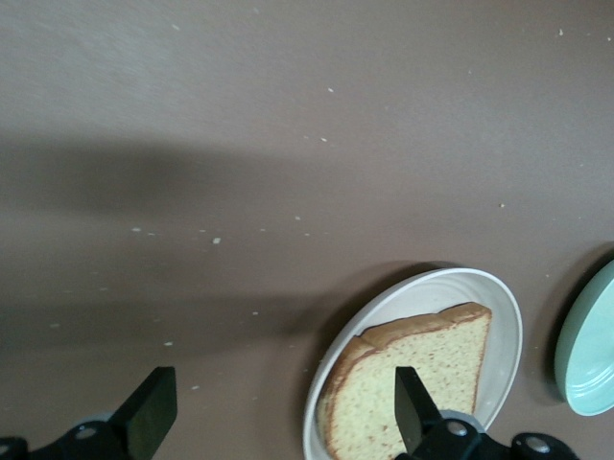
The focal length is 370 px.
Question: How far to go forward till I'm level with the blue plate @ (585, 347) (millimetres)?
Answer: 234 millimetres or so.

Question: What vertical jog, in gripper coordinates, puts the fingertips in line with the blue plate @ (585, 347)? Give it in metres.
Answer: You'd move 0.083 metres down.

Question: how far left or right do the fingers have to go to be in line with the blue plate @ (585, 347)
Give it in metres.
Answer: 0.312 metres right, approximately.

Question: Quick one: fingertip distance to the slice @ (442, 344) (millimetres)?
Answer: Roughly 157 millimetres.

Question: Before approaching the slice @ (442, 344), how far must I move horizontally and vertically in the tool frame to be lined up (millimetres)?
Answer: Shift 109 millimetres right and 30 millimetres down.

